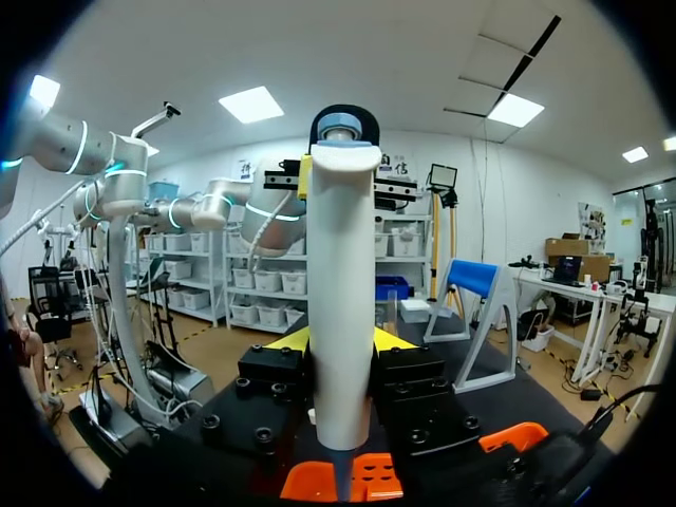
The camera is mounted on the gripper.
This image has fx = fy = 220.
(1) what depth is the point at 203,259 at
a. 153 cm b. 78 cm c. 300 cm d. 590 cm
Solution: c. 300 cm
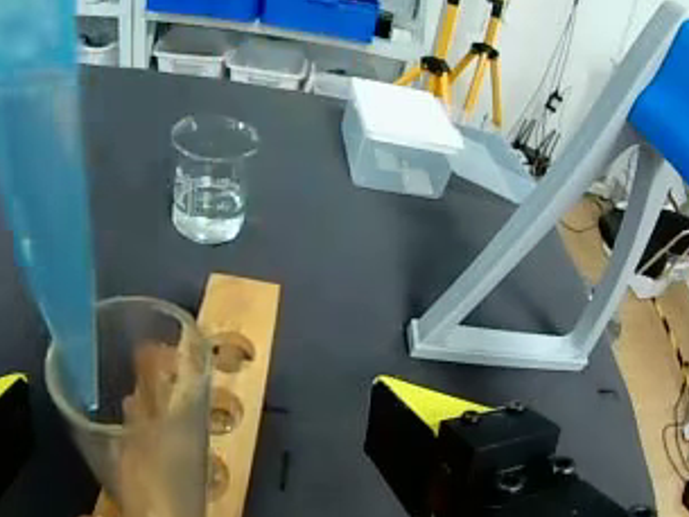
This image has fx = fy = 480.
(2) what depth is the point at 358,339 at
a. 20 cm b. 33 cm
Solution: b. 33 cm
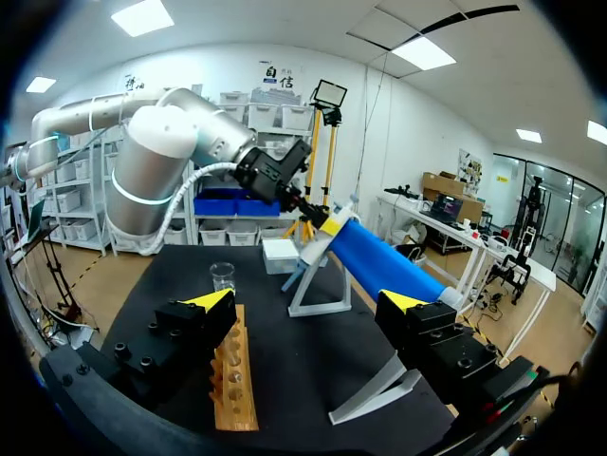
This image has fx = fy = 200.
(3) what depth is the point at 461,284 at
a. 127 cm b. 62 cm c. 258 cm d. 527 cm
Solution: a. 127 cm
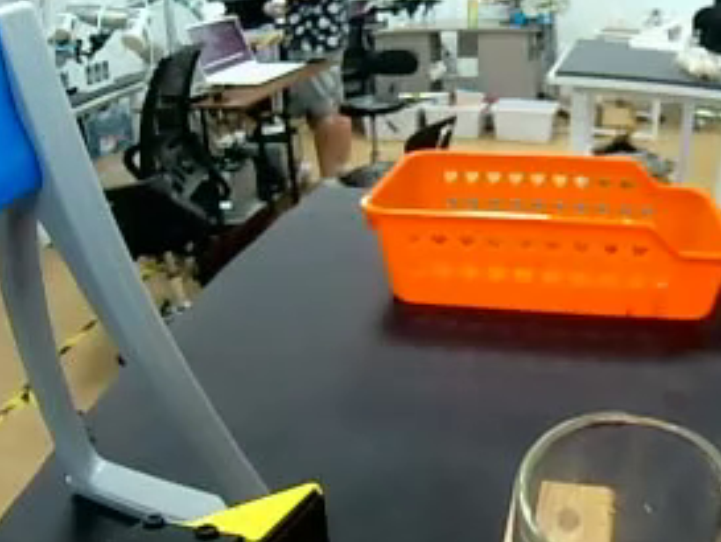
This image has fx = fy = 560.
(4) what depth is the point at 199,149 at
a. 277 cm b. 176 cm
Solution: b. 176 cm
